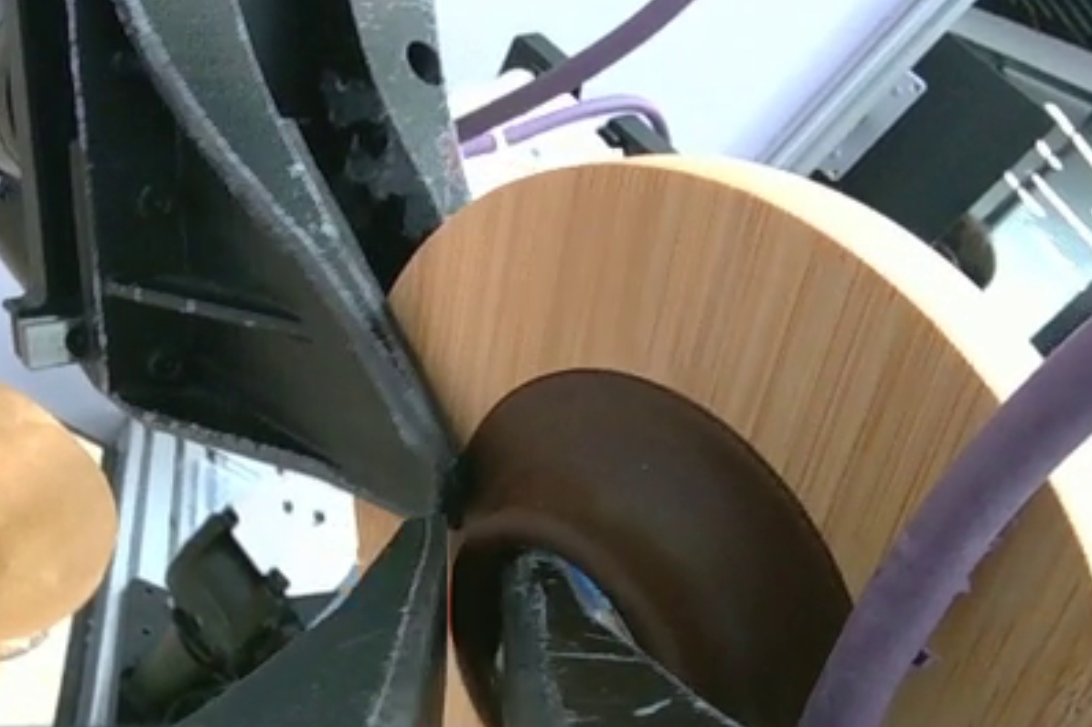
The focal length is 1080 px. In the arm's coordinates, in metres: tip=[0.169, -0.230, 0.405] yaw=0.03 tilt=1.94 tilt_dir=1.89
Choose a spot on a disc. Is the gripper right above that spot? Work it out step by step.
Disc: at (777, 330)
Going straight down, the gripper lands at: (467, 551)
Gap right in the image: about 0.001 m
Gap up in the image: about -0.024 m, after correcting for the viewing angle (in raw pixels, the point is above the landing spot)
Image right, in the arm's axes = (cos(yaw), sin(yaw)) = (cos(0.03), sin(0.03)) = (1.000, 0.030)
Image up, in the arm's axes = (-sin(yaw), cos(yaw)) = (-0.030, 1.000)
Move = gap right * image right + gap up * image up = 0.001 * (1.000, 0.030) + (-0.024) * (-0.030, 1.000) = (0.002, -0.024) m
Target = tip + move = (0.169, -0.230) + (0.002, -0.024) = (0.171, -0.254) m
Length of the move = sqrt(0.002^2 + (-0.024)^2) = 0.024 m
Lined up (within 0.02 m)? 0.024 >= 0.02, so no
